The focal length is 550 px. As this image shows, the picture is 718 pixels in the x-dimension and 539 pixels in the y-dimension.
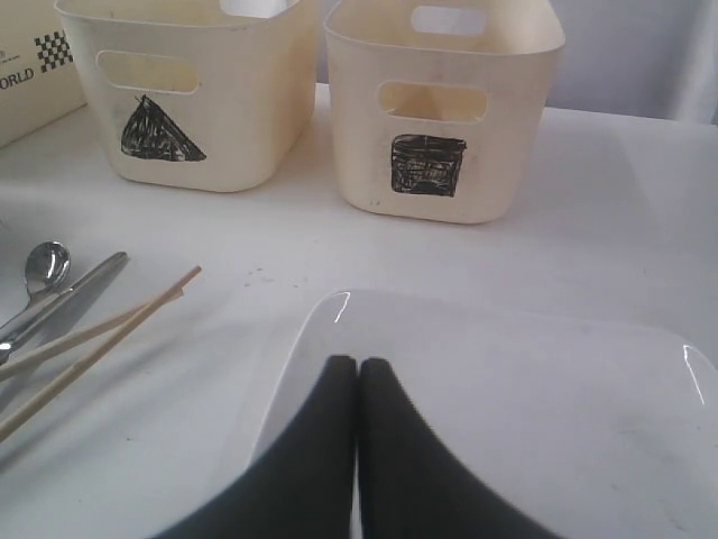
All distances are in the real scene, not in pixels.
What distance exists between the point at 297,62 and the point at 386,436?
0.487 m

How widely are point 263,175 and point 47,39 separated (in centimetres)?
28.5

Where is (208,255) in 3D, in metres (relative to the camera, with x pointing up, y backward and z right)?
(-0.008, -0.437, -0.118)

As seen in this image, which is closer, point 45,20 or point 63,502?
point 63,502

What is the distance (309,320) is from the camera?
0.369 m

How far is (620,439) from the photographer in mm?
305

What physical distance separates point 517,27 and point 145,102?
1.178 feet

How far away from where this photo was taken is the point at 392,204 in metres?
0.476

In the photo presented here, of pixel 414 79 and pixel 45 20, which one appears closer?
pixel 414 79

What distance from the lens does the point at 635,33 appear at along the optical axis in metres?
0.679

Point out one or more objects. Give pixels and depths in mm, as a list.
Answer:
- white plate [505,393]: 329 mm

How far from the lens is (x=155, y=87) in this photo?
18.95 inches

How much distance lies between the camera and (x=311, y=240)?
0.456 m

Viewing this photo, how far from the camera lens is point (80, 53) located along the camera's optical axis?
440 mm

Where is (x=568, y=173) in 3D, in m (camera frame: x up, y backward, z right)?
(0.073, -0.560, 0.212)

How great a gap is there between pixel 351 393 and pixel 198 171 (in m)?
0.434

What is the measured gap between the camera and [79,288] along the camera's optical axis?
1.270ft

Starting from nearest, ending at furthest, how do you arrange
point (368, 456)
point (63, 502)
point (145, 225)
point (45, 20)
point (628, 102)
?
point (368, 456) → point (63, 502) → point (145, 225) → point (45, 20) → point (628, 102)
